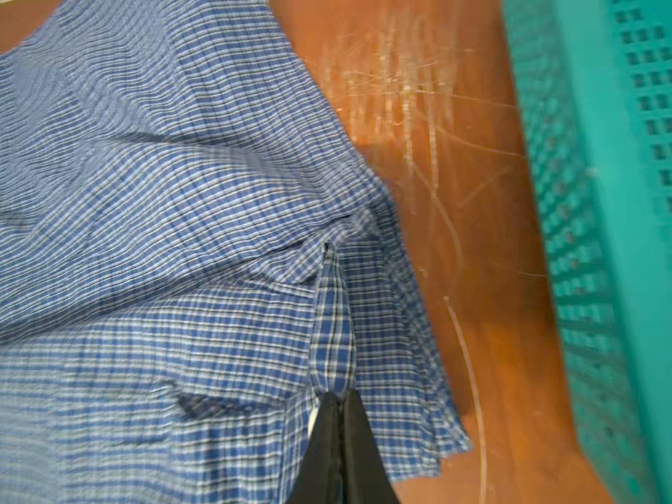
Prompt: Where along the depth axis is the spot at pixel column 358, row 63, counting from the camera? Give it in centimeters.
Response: 20.5

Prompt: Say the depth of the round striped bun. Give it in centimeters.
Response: not found

